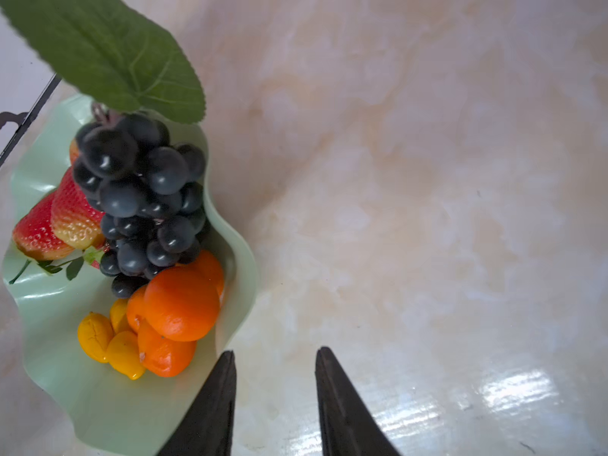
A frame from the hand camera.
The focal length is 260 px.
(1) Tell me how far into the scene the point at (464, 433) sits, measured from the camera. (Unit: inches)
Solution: The point at (464, 433) sits about 6.4in away.
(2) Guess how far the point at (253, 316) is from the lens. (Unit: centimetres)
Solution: Depth: 19.6cm.
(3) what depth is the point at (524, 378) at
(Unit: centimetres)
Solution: Roughly 15.2cm from the viewpoint.
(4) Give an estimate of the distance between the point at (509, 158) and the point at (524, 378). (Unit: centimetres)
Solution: About 10.9cm.
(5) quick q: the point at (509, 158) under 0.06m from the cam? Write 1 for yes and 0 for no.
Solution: 0
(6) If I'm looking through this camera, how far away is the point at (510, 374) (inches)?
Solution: It's roughly 6.1in from the lens.
